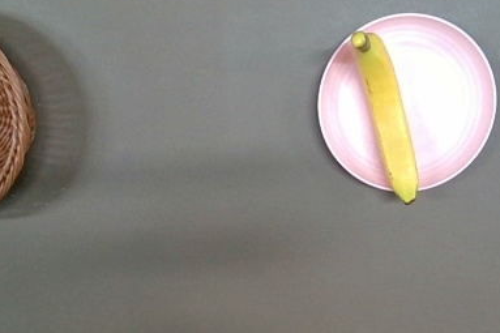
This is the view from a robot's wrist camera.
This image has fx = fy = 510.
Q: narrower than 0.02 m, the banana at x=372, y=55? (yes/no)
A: no
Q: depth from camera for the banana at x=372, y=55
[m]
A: about 0.507 m
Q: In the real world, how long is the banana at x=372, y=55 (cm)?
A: about 18.9 cm
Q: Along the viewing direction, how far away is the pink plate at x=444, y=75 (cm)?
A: about 56.8 cm
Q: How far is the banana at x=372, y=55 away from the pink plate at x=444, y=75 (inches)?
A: about 4.3 in
